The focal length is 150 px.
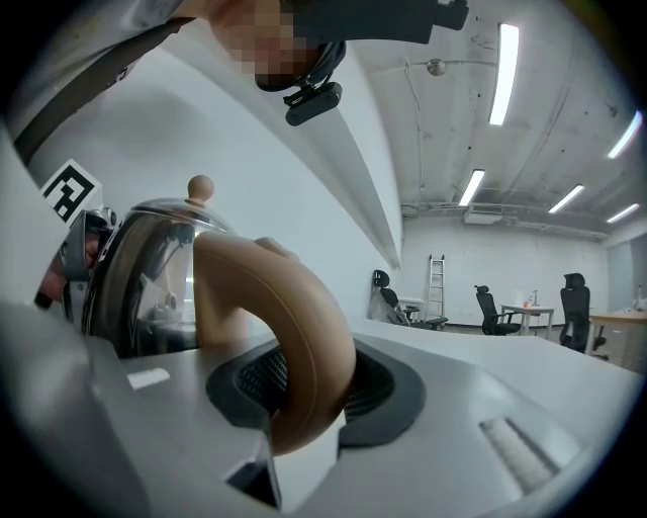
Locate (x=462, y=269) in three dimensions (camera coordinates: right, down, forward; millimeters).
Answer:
(3604, 329, 3066)

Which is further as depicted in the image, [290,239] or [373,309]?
[373,309]

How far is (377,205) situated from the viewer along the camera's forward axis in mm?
1045

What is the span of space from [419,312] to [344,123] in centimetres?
224.4

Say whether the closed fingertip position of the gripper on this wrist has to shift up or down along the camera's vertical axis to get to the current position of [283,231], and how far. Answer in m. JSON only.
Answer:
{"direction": "up", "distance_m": 0.135}

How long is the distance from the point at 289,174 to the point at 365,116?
2.441 ft

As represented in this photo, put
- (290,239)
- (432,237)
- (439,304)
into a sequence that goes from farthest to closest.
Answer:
(432,237) > (439,304) > (290,239)

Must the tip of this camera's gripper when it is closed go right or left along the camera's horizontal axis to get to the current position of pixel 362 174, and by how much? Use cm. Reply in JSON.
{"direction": "right", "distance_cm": 23.0}

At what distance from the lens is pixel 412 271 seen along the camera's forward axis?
3.795 metres

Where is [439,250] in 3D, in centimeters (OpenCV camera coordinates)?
(319.5, -16.9, 352.6)

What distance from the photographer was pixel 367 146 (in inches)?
28.28

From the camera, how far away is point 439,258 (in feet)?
11.417

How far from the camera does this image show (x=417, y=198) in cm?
329.5

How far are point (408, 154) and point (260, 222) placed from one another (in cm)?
299.1

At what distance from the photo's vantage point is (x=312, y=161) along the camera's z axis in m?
0.581

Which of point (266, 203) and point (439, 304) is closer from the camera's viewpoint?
point (266, 203)

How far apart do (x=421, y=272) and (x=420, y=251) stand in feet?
1.963

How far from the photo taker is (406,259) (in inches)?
156.18

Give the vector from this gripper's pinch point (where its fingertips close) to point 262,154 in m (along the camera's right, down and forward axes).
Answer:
(-0.161, -0.348, 0.271)

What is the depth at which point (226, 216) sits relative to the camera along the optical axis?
0.316 m

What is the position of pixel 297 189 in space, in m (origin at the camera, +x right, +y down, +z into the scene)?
(-0.082, -0.240, 0.520)

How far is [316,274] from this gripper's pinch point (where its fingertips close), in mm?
554

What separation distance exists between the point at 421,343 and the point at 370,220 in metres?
1.103

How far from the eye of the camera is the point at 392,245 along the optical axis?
193.2 cm

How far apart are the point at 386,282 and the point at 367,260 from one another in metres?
0.336

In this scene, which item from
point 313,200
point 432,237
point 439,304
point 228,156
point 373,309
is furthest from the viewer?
point 432,237

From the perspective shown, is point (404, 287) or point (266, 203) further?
point (404, 287)
